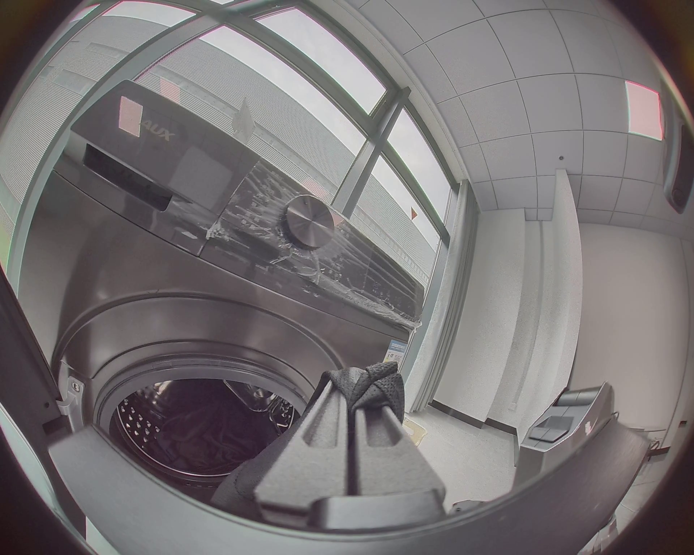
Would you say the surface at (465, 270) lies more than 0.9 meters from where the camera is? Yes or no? yes
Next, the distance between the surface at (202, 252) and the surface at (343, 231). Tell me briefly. 0.16 meters
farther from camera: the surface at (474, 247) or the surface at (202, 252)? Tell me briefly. The surface at (474, 247) is the more distant one.
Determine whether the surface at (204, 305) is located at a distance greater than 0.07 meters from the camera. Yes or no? yes
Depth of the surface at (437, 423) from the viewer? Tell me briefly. The camera is 1.47 meters from the surface at (437, 423).
